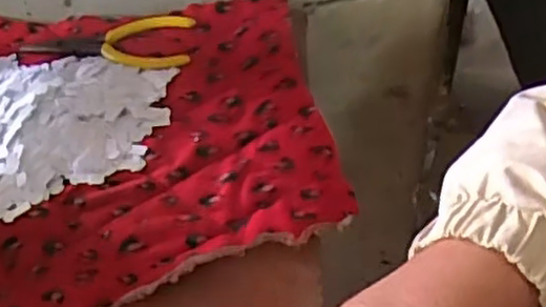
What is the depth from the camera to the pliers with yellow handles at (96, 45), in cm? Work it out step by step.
Opposite edges: (17, 51), (197, 24)
Physical size across the line of sight ≈ 12.6 cm
Apparent size = √((197 − 17)² + (51 − 24)²) = 182 px
Focal length ≈ 720 px
Depth = focal length × physical size ÷ apparent size = 720 × 12.6 ÷ 182 = 49.8 cm
